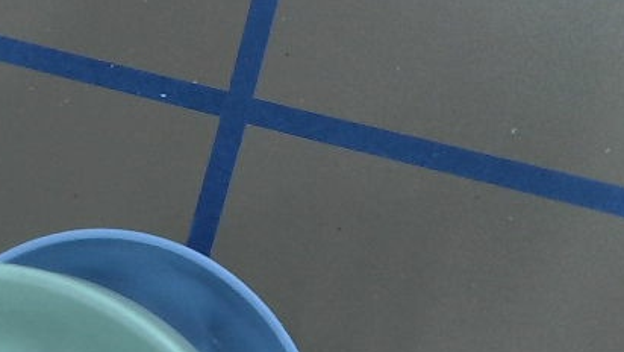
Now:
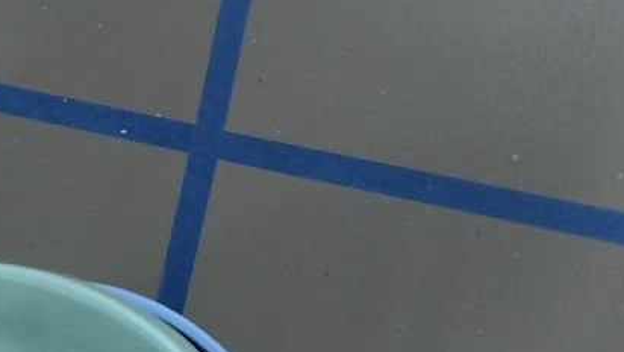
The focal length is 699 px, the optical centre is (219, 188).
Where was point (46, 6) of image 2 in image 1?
out of view
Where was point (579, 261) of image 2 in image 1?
[566, 226]
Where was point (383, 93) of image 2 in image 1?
[398, 69]
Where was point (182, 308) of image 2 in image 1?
[209, 252]
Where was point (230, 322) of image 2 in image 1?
[251, 268]
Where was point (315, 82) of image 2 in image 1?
[337, 58]
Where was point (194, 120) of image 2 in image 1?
[227, 87]
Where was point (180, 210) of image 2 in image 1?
[211, 167]
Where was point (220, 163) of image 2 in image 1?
[248, 126]
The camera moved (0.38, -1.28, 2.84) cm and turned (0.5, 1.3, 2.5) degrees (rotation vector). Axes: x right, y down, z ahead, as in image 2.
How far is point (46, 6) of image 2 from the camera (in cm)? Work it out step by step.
Match in image 1: out of view, so can't triangulate
Depth by eye ≈ 24.8 cm
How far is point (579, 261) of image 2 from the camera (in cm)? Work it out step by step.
Match in image 1: (566, 226)
Lens distortion: small
With the camera's turn undone = (566, 226) rotated by (-0.5, -1.3, -2.5) degrees = (548, 217)
Parallax in y = 217 - 261 = -44 px
Pixels from centre = 217 - 188 = 29 px
Depth = (focal length · move down - pixels from centre · move ahead) / parallax = (699 · (-1.28) - 29 · 2.84) / (-44) = (-894.72 - 82.36) / (-44) = -977.08 / (-44) = 22.2 cm
